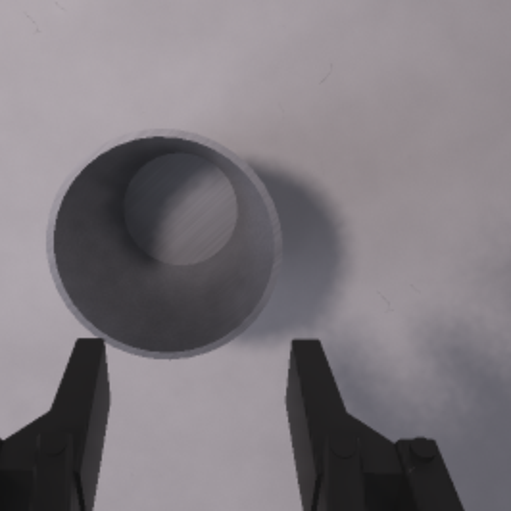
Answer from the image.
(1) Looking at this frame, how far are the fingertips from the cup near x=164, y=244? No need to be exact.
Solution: 164 millimeters
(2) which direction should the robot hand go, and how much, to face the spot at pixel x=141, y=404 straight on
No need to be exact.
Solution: 30 millimeters to the left; 154 millimeters down
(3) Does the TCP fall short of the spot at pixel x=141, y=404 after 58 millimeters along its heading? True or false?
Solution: true
